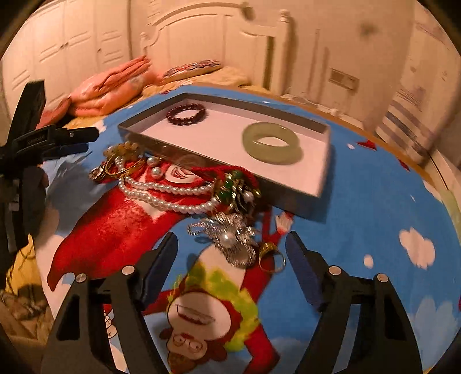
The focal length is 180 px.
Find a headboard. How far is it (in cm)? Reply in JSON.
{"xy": [255, 43], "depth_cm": 80.6}
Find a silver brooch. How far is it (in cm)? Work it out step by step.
Position in the image: (229, 234)
Edge pixels: (218, 248), (242, 215)
Apparent size = sqrt((242 - 218)^2 + (248 - 215)^2) = 41 px
Physical size ≈ 3.3 cm
Distance = focal length * physical size / apparent size = 180 * 3.3 / 41 = 14.5 cm
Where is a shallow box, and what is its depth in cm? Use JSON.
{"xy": [212, 142], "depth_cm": 24.0}
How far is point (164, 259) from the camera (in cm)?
8.8
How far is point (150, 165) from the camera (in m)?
0.201
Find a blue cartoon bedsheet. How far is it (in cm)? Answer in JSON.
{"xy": [377, 218], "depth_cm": 15.6}
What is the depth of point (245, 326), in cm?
9.5
